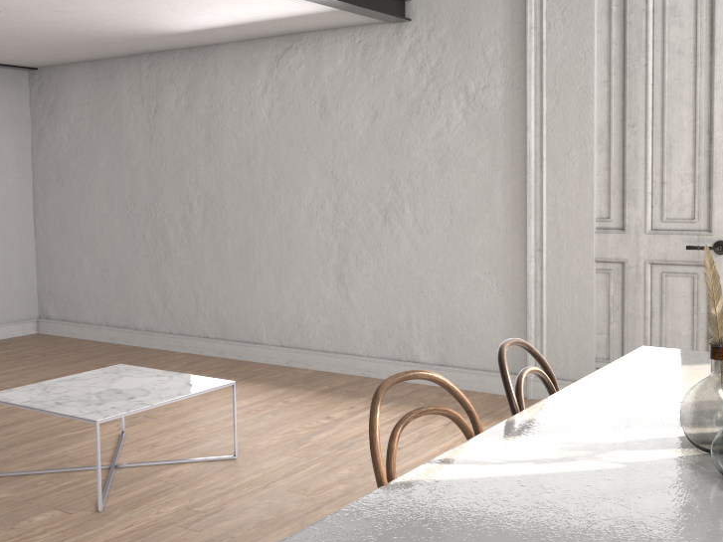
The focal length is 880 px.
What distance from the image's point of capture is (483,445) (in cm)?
201

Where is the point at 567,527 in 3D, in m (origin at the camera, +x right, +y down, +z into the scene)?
(0.35, 0.44, 1.53)

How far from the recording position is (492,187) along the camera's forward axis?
562cm

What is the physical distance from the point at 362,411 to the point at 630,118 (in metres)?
2.35

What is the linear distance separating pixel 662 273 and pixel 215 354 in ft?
11.8

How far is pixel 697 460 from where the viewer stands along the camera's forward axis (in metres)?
1.86

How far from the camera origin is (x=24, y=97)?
322 inches

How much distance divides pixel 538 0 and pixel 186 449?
3328mm

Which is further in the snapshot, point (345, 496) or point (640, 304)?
point (640, 304)

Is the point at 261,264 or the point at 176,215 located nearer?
the point at 261,264

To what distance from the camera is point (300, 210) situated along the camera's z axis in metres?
6.52

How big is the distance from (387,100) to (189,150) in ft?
6.31

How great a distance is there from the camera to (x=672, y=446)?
6.47ft

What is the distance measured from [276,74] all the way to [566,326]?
2839 mm

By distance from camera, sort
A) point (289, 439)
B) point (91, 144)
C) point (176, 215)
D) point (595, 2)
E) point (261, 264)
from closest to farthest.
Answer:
point (289, 439)
point (595, 2)
point (261, 264)
point (176, 215)
point (91, 144)

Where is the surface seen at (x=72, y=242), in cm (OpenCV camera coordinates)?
(-262, -26, 804)

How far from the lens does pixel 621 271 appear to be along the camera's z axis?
5233 mm

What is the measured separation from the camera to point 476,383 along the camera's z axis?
5780 millimetres

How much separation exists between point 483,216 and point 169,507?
9.20 ft

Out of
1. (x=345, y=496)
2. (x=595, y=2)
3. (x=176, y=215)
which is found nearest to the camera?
(x=345, y=496)

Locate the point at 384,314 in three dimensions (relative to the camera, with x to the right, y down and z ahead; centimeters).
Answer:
(16, 30, 618)

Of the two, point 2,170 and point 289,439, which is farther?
point 2,170

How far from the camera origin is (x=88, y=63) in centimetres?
771
